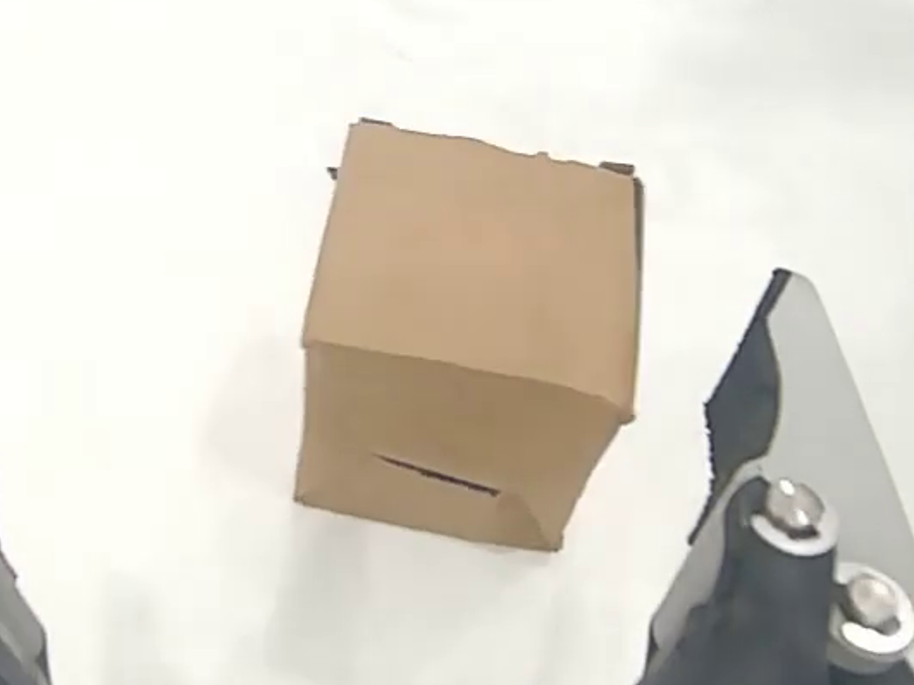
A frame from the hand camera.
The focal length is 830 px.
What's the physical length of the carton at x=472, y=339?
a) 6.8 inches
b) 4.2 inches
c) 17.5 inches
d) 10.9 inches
b
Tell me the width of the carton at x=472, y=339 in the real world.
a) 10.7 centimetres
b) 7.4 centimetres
b
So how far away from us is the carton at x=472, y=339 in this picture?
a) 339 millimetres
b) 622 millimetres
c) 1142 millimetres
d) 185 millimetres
d
